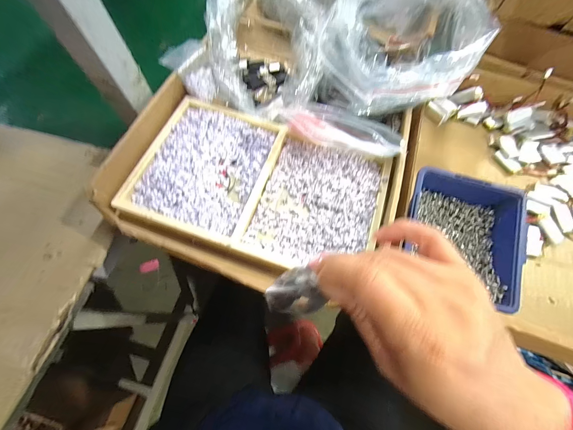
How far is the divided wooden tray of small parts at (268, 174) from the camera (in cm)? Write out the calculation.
Edges: (142, 155), (375, 230)
Real span ≈ 33.0 cm
Span in pixels = √((375 - 142)² + (230 - 155)²) = 245 px
Focal length ≈ 240 px
Distance from the camera = focal length × real span / span in pixels = 240 × 33.0 / 245 = 32.3 cm
